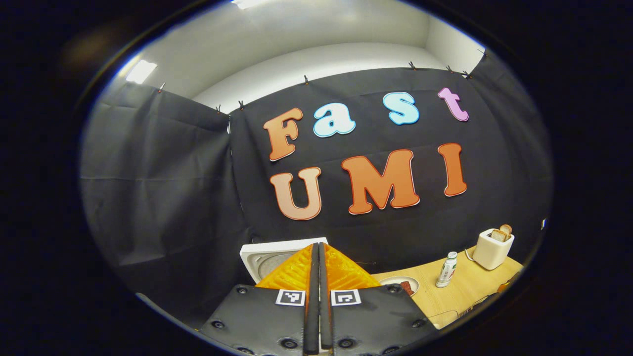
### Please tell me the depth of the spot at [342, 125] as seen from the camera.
Approximately 79.9 cm.

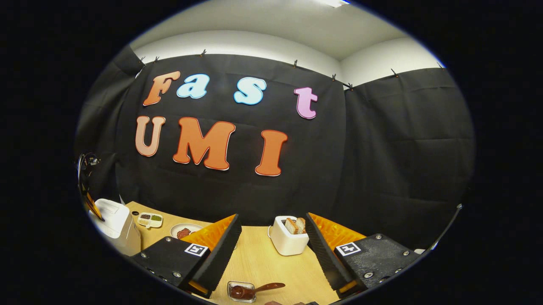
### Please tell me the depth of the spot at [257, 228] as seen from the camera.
Approximately 71.0 cm.

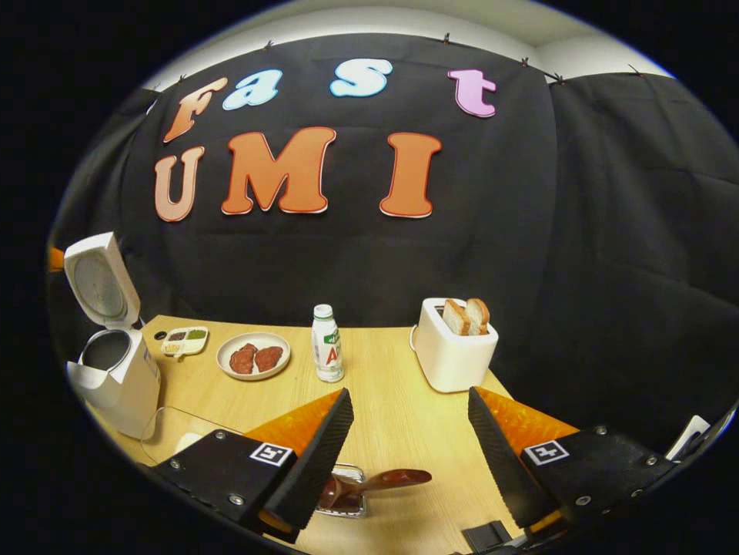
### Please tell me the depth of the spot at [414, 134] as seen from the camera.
Approximately 61.8 cm.

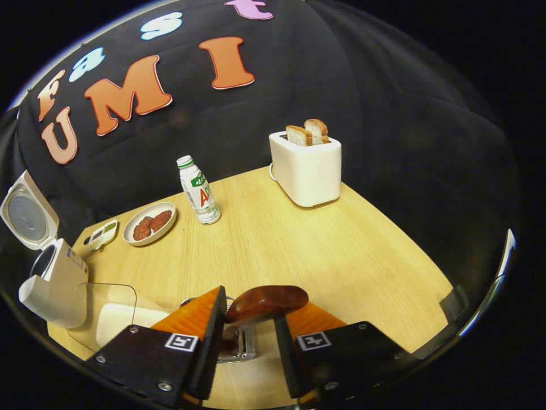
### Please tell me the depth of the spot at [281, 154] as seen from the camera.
Approximately 40.9 cm.

